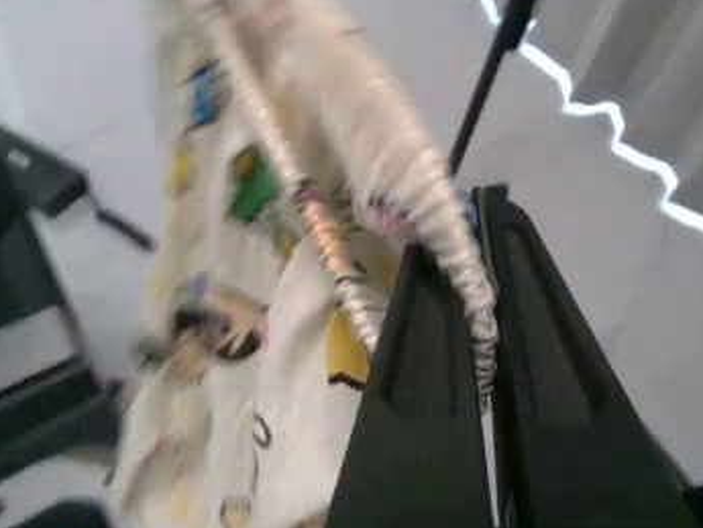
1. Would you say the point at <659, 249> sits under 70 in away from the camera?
Yes.
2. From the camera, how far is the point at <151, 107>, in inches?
The point at <151, 107> sits about 55.4 in away.
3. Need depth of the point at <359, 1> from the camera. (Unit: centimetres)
I'd estimate 173.3 cm.
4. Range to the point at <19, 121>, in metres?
The depth is 1.342 m.
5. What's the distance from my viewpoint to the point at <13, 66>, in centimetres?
142.1 cm.
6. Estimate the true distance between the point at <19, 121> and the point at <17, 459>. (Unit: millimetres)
Just about 1002 mm.
